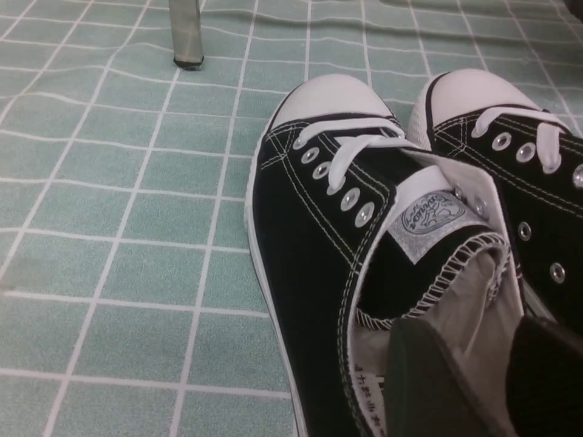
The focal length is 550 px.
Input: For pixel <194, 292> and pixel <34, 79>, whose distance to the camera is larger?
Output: Pixel <34, 79>.
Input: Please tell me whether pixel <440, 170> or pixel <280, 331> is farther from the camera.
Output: Pixel <280, 331>.
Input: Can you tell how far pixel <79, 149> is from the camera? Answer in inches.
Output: Approx. 13.1 inches.
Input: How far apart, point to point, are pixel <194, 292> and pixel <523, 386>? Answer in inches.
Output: Approx. 6.9 inches.
